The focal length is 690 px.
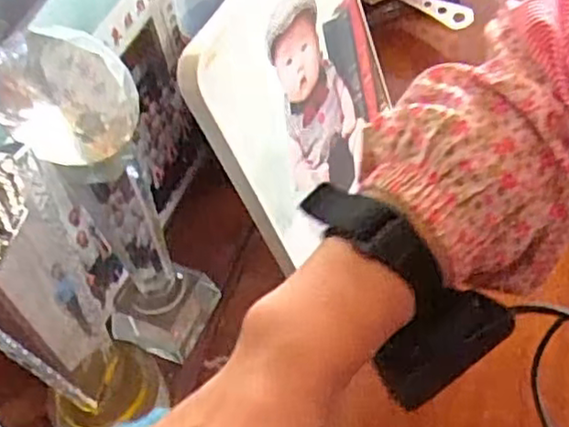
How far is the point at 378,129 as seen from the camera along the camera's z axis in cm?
36.1

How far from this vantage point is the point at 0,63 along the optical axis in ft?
1.20

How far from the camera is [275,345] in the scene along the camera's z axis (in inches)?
11.63

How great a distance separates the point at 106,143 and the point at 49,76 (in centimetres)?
6.8

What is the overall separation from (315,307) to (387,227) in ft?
0.16

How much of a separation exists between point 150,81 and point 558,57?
0.32 m

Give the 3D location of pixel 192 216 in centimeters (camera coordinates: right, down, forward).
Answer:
(-9.3, 0.3, 70.7)

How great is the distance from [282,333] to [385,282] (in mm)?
50

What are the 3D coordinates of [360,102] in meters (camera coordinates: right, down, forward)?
(0.064, -0.093, 0.584)

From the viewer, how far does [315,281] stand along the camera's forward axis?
309mm

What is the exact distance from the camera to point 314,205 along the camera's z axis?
0.36 metres

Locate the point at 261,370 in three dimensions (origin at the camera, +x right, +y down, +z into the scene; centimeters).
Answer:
(-1.0, 6.7, 29.4)

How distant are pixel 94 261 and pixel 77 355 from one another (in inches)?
2.71

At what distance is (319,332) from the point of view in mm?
296

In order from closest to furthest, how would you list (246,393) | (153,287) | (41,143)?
(246,393) → (41,143) → (153,287)

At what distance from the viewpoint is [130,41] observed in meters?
0.49

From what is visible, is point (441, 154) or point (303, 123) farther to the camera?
point (303, 123)

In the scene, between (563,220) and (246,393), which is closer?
(246,393)

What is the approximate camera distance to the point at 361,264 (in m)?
0.31

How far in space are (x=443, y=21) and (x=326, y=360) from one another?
1.884ft

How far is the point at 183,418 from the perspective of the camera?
0.993ft

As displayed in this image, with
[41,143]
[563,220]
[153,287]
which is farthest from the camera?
[153,287]
